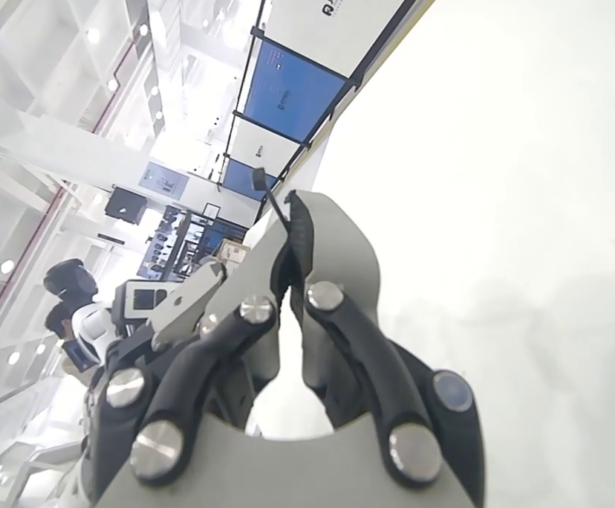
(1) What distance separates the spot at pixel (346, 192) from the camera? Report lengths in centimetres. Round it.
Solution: 47
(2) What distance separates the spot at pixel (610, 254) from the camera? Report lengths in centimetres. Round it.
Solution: 14
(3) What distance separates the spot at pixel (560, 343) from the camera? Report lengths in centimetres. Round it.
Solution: 15
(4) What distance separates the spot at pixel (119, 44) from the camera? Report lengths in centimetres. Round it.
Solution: 555
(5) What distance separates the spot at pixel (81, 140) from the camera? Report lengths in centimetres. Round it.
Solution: 453
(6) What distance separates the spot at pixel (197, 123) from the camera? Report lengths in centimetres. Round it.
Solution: 618
